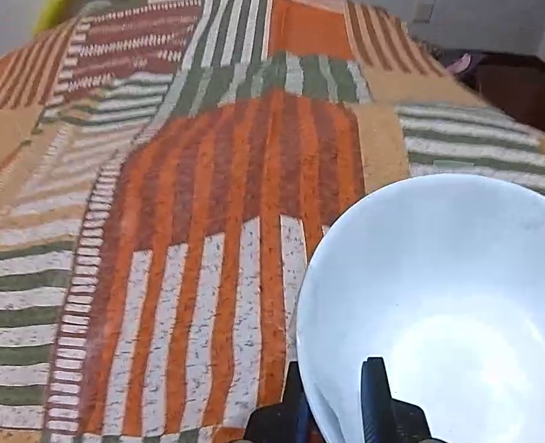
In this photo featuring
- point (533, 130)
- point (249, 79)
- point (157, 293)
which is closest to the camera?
point (157, 293)

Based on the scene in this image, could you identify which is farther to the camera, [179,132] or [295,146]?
[179,132]

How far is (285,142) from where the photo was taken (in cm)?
26.2

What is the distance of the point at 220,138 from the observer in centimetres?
27.6

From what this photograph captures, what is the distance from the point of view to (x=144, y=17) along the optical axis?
1.752ft

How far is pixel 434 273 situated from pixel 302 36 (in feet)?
1.44

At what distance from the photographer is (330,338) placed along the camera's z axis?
0.406 feet

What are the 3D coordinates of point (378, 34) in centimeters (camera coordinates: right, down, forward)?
(14.5, -28.2, 54.5)

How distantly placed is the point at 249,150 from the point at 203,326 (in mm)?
122

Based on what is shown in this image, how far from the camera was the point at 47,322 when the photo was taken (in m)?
0.21

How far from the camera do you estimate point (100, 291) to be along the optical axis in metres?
0.22

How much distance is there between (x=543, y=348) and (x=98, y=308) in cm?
22.5

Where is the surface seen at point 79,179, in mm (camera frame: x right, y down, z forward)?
(-144, -34, 278)

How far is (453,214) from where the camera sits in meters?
0.15

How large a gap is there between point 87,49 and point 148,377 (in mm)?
517

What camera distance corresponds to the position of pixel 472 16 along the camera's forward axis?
1522mm

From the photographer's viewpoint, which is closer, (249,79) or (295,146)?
(295,146)
